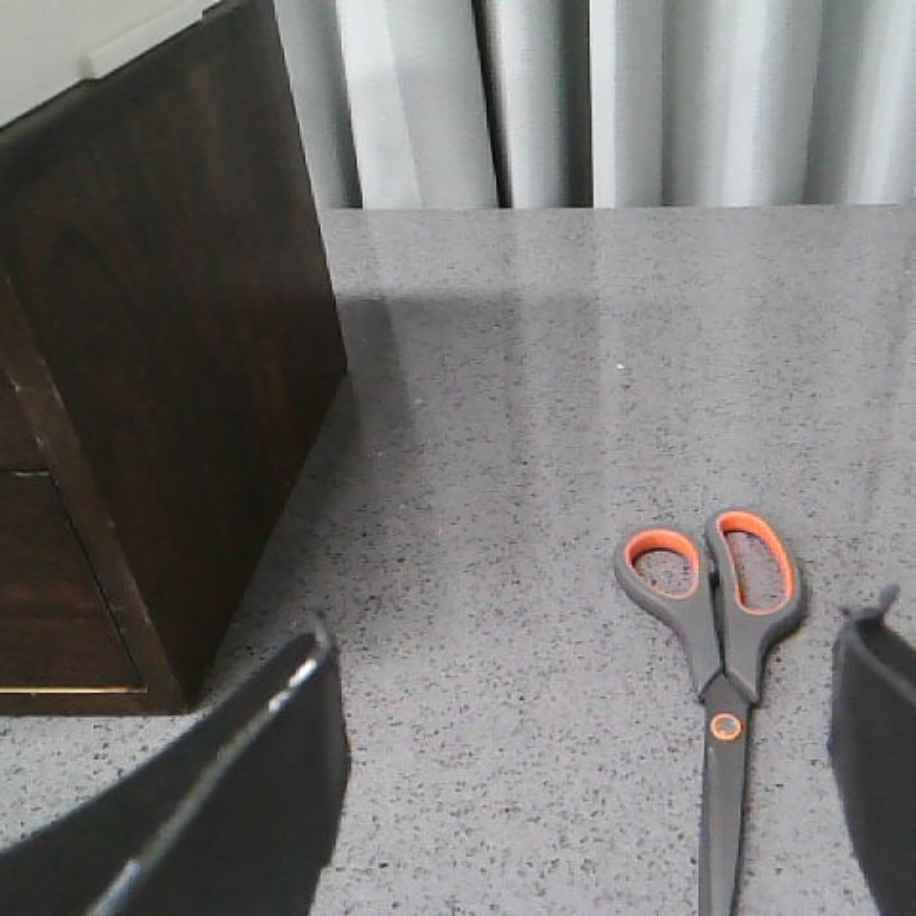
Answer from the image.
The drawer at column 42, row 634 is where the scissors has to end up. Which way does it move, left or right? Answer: left
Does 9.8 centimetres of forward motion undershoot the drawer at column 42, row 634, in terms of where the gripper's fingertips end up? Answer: yes
